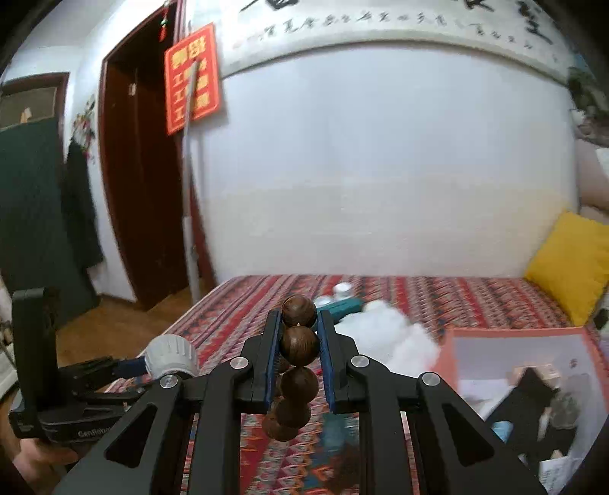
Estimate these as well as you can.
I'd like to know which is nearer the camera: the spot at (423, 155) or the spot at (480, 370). The spot at (480, 370)
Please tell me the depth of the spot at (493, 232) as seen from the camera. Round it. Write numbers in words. Sixty-two centimetres
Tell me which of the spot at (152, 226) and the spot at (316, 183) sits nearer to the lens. The spot at (316, 183)
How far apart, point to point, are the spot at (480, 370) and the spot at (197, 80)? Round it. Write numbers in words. One hundred thirty-two centimetres
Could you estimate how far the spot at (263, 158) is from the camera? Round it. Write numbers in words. Eighty-one centimetres
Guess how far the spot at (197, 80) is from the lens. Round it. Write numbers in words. Seventy-two centimetres
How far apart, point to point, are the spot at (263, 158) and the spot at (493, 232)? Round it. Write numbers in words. Eighty-nine centimetres
